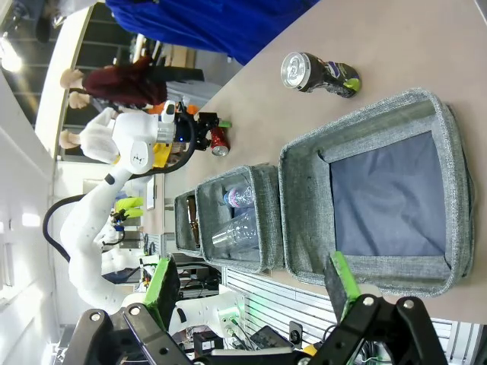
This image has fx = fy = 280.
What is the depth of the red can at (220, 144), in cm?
89.0
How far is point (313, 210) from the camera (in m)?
0.48
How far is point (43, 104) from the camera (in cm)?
396.5
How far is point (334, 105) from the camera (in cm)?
46.4
